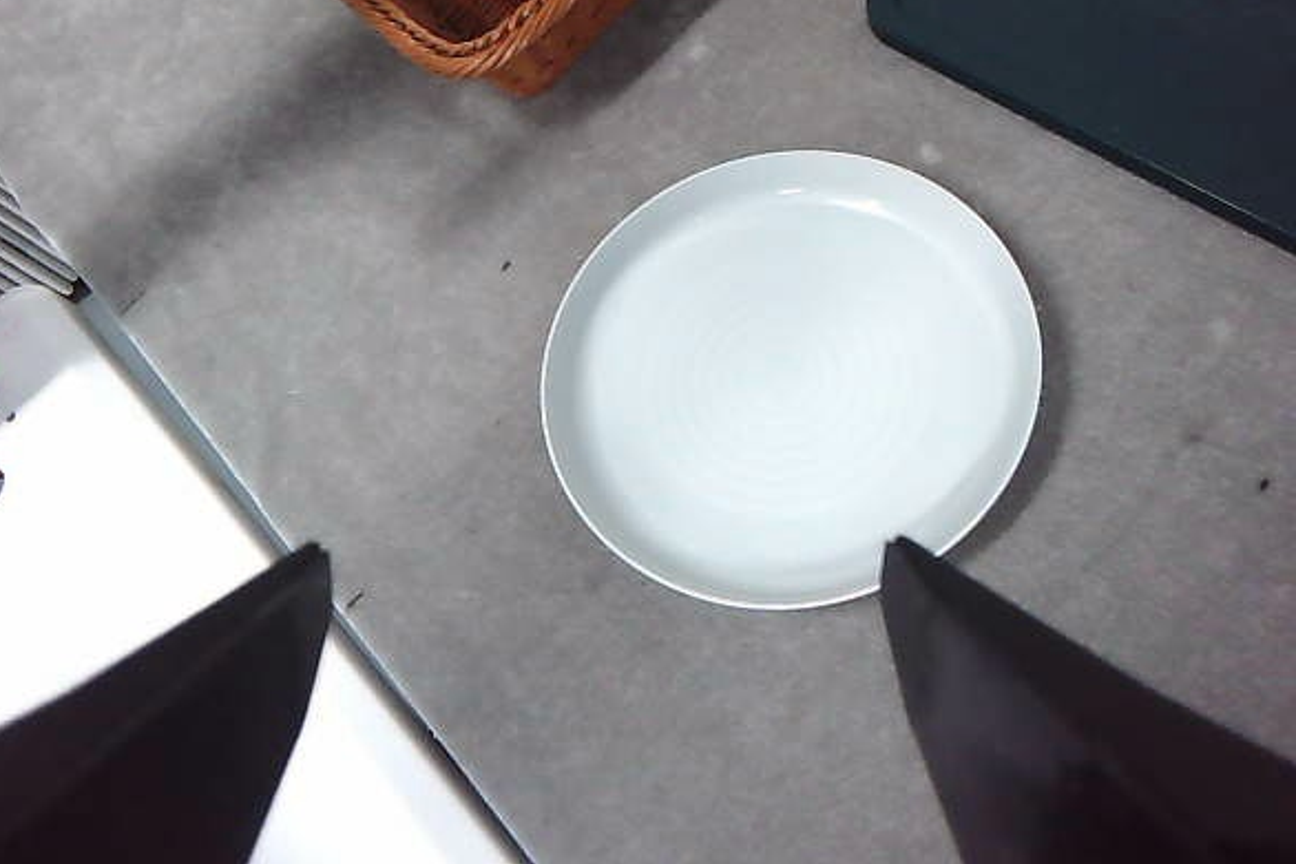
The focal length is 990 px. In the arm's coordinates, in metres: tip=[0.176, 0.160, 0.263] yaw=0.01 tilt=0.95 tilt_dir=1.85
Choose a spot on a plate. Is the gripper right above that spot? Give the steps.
Plate: at (792, 376)
Where the gripper would land: (866, 790)
Gap right in the image ≈ -0.008 m
Gap up in the image ≈ 0.144 m
Image right, in the arm's axes = (cos(yaw), sin(yaw)) = (cos(0.01), sin(0.01)) = (1.000, 0.010)
Image up, in the arm's axes = (-sin(yaw), cos(yaw)) = (-0.010, 1.000)
Move = gap right × image right + gap up × image up = -0.008 × (1.000, 0.010) + 0.144 × (-0.010, 1.000) = (-0.009, 0.144) m
Goal = tip + move = (0.176, 0.160) + (-0.009, 0.144) = (0.167, 0.304) m
Distance to move = √((-0.009)² + 0.144²) = 0.144 m
Lined up (within 0.02 m)? 0.144 ≥ 0.02, so no
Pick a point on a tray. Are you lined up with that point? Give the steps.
Tray: at (1120, 3)
Where the gripper would land: (866, 790)
Gap right in the image ≈ 0.138 m
Gap up in the image ≈ 0.286 m
Image right, in the arm's axes = (cos(yaw), sin(yaw)) = (cos(0.01), sin(0.01)) = (1.000, 0.010)
Image up, in the arm's axes = (-sin(yaw), cos(yaw)) = (-0.010, 1.000)
Move = gap right × image right + gap up × image up = 0.138 × (1.000, 0.010) + 0.286 × (-0.010, 1.000) = (0.135, 0.287) m
Goal = tip + move = (0.176, 0.160) + (0.135, 0.287) = (0.311, 0.447) m
Distance to move = √(0.135² + 0.287²) = 0.317 m
Lined up (within 0.02 m)? 0.317 ≥ 0.02, so no
